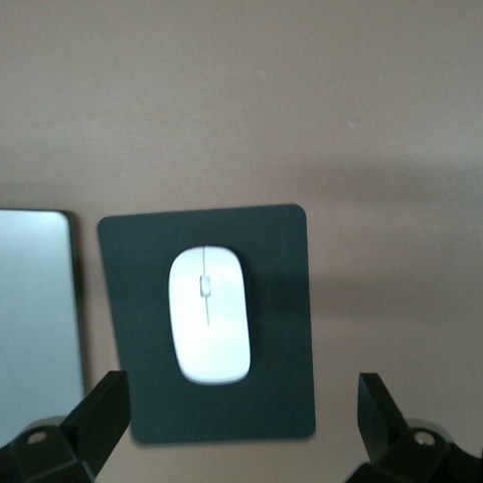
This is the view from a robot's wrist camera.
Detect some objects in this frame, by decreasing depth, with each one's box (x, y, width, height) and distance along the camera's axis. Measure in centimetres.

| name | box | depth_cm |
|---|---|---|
| dark mouse pad | [99, 205, 216, 239] | 33.2 |
| white computer mouse | [169, 247, 82, 137] | 30.1 |

